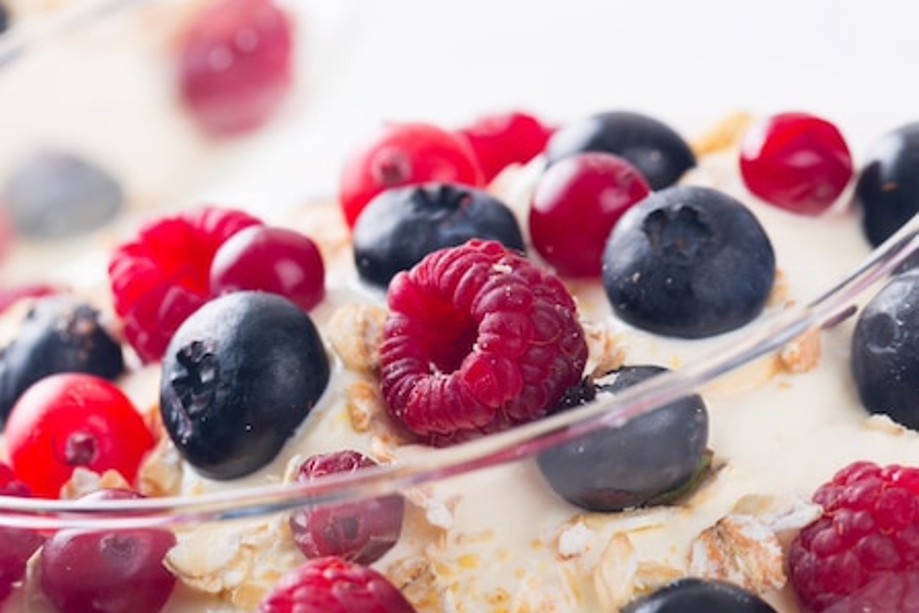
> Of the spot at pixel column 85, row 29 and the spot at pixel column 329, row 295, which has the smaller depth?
the spot at pixel column 329, row 295
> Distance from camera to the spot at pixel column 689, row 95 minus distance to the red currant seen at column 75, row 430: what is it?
Depth difference is 7.1 cm.
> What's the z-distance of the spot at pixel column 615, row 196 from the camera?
It's 25.2 cm away.
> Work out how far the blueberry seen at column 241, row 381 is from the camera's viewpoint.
Estimated at 23.2 cm.
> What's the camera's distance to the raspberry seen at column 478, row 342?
I'd estimate 22.7 cm.
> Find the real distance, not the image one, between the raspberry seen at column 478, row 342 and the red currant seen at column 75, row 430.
approx 4.0 cm
